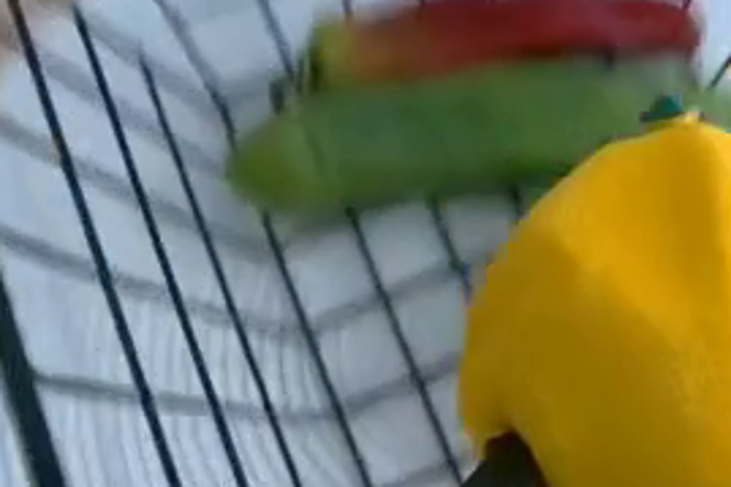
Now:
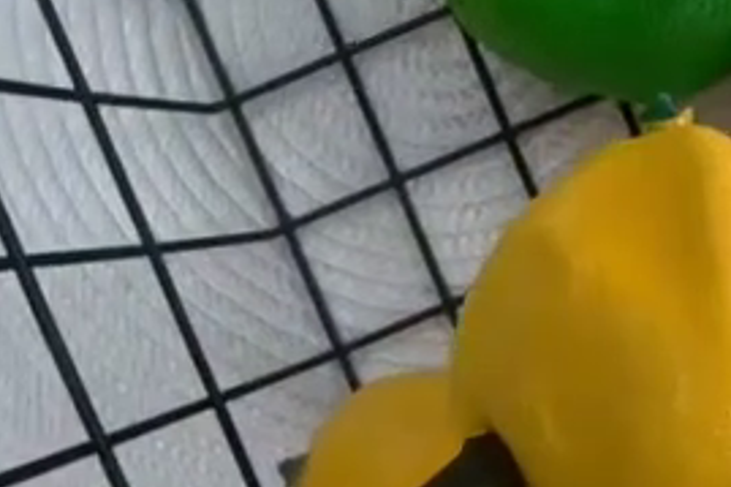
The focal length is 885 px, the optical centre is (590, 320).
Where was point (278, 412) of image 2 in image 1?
out of view
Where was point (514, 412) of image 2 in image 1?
moved
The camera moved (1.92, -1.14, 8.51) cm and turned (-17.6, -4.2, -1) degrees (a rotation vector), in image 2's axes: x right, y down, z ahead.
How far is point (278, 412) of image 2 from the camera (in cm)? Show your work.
Match in image 1: out of view, so can't triangulate
Estimated depth ≈ 19.3 cm
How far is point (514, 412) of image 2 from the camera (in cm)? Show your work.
Match in image 1: it moved, so can't triangulate
Estimated depth ≈ 9.9 cm
